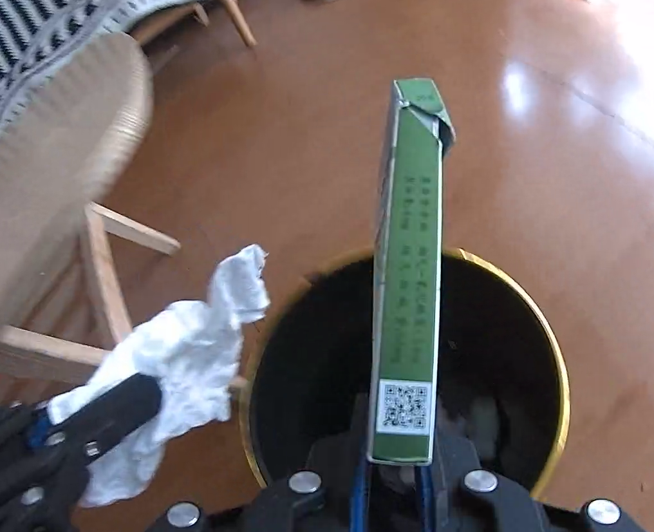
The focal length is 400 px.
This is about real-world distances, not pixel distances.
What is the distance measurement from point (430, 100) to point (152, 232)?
732 mm

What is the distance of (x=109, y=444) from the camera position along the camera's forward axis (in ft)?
0.392

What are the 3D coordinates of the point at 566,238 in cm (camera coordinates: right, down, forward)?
(36.3, -5.1, 52.5)

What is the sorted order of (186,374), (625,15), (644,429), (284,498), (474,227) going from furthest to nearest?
(625,15), (474,227), (644,429), (186,374), (284,498)

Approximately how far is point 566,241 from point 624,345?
18.5 centimetres

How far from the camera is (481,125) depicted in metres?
0.688

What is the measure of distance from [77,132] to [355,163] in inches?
21.99

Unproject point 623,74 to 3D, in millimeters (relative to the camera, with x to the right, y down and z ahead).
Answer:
(666, -489, 658)

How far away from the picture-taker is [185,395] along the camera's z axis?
155mm

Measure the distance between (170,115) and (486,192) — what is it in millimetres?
987

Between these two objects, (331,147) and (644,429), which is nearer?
(644,429)

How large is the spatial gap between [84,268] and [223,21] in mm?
1436

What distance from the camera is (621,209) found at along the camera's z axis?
0.514 m

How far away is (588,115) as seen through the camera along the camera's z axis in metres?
0.625

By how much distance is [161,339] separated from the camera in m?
0.155

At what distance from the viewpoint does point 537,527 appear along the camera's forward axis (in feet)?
0.172

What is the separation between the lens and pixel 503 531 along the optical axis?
5.3 centimetres

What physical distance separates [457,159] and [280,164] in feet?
1.171

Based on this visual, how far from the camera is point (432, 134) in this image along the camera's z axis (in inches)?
3.64

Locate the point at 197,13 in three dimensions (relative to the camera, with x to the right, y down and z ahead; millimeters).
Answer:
(-632, -1153, 1467)

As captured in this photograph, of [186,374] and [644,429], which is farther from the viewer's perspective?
[644,429]

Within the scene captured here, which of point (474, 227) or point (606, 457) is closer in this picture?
point (606, 457)

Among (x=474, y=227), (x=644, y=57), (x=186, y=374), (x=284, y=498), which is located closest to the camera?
(x=284, y=498)
